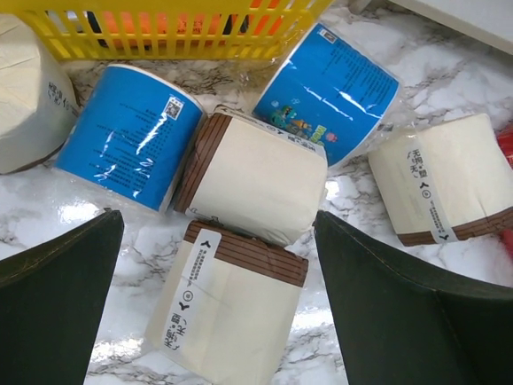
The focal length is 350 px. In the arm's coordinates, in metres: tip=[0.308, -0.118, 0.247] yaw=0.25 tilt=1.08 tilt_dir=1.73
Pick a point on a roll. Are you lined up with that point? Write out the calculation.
Roll: at (443, 176)
Where the gripper would land, going straight down: (197, 233)
Gap right in the picture ≈ 0.225 m
Gap up in the picture ≈ 0.051 m
Picture right, in the arm's axes = (cos(yaw), sin(yaw)) = (cos(0.25), sin(0.25)) = (0.969, 0.247)
Picture up, in the arm's axes = (-sin(yaw), cos(yaw)) = (-0.247, 0.969)
Move = gap right × picture right + gap up × picture up = 0.225 × (0.969, 0.247) + 0.051 × (-0.247, 0.969) = (0.205, 0.105) m
Goal = tip + move = (0.308, -0.118) + (0.205, 0.105) = (0.513, -0.013) m
Distance to move = √(0.205² + 0.105²) = 0.230 m
Lined up (within 0.02 m)? 0.230 ≥ 0.02, so no
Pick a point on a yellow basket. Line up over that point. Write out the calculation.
Yellow basket: at (116, 8)
Where the gripper would land, going straight down: (197, 233)
Gap right in the picture ≈ -0.071 m
Gap up in the picture ≈ 0.179 m
Picture right, in the arm's axes = (cos(yaw), sin(yaw)) = (cos(0.25), sin(0.25)) = (0.969, 0.247)
Picture up, in the arm's axes = (-sin(yaw), cos(yaw)) = (-0.247, 0.969)
Move = gap right × picture right + gap up × picture up = -0.071 × (0.969, 0.247) + 0.179 × (-0.247, 0.969) = (-0.113, 0.156) m
Goal = tip + move = (0.308, -0.118) + (-0.113, 0.156) = (0.195, 0.038) m
Distance to move = √((-0.113)² + 0.156²) = 0.193 m
Lined up already (within 0.02 m)? 0.193 ≥ 0.02, so no
